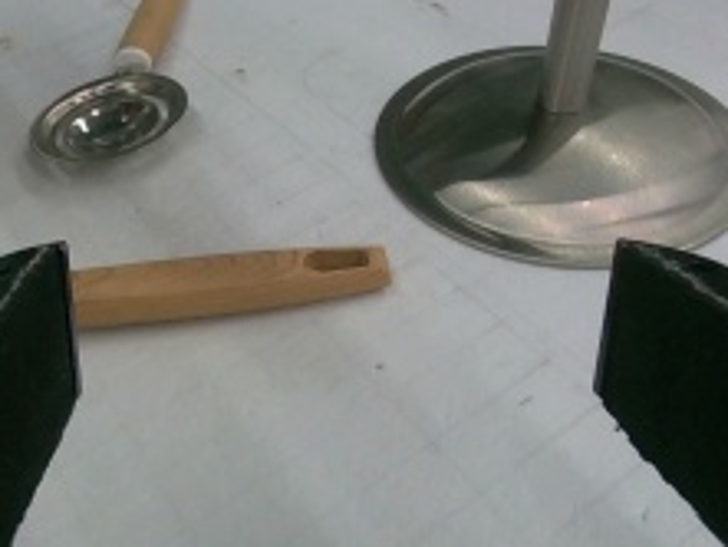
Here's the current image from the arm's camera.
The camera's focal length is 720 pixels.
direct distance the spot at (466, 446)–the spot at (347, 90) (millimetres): 196
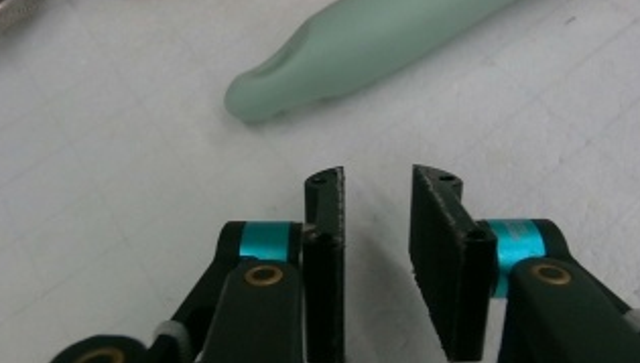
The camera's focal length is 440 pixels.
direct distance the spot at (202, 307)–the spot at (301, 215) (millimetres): 49
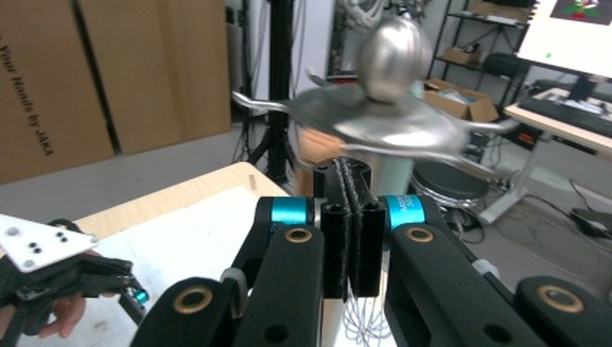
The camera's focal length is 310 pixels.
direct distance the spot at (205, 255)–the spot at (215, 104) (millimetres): 1778
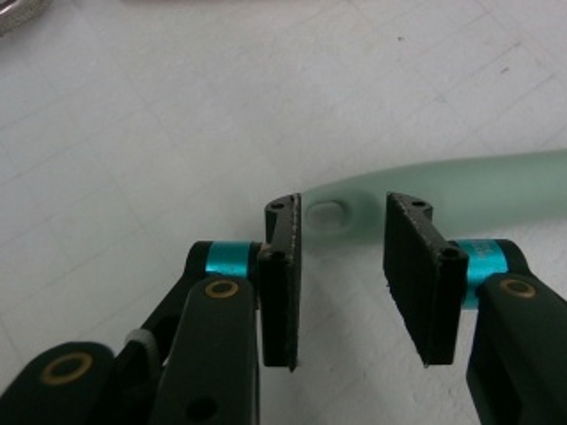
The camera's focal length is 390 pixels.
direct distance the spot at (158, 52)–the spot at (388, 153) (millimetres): 95
